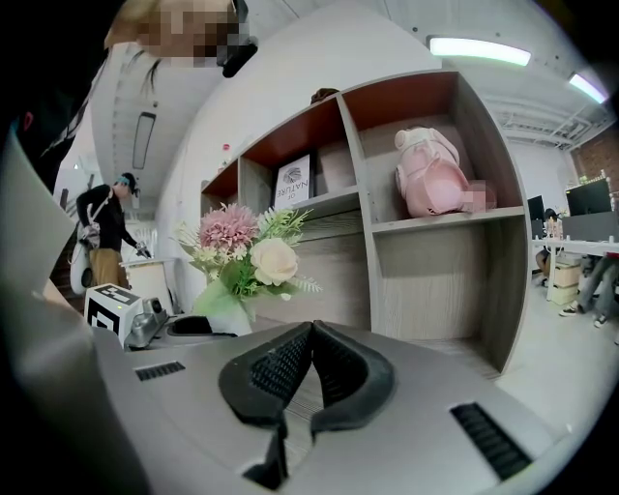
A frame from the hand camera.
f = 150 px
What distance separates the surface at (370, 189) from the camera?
11.1in
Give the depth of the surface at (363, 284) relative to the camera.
13.5in
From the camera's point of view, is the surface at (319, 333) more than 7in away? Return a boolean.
false
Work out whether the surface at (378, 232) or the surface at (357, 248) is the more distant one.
the surface at (357, 248)
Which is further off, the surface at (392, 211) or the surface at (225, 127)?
the surface at (225, 127)
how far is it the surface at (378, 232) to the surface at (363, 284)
7.0in
